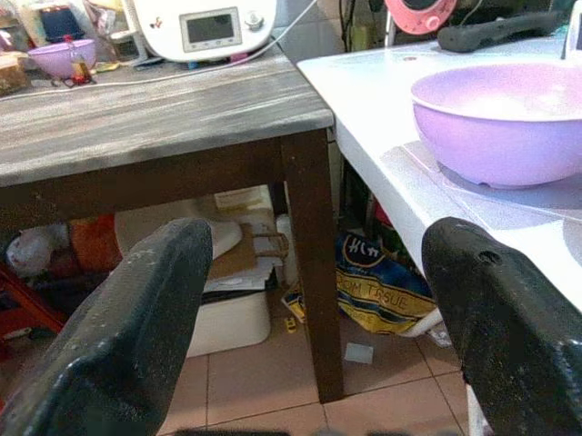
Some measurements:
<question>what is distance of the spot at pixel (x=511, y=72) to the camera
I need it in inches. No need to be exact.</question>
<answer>12 inches</answer>
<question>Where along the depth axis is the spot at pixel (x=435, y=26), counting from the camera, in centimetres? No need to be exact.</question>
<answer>67 centimetres</answer>
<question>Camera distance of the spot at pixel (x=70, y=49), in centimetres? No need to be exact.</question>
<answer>76 centimetres</answer>
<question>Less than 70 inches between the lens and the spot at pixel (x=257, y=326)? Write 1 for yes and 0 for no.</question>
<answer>1</answer>
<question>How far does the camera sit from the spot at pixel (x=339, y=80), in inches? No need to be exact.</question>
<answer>22 inches</answer>
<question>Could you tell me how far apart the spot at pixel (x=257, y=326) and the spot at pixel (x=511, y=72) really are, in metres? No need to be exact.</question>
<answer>0.81 metres</answer>
